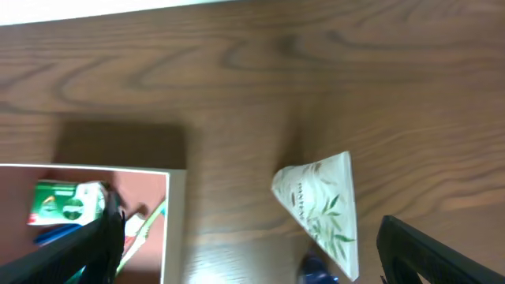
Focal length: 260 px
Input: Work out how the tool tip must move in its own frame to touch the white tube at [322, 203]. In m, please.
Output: 0.051 m to the right, 0.046 m down and 0.076 m forward.
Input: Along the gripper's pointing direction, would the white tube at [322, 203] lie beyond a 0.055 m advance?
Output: Yes.
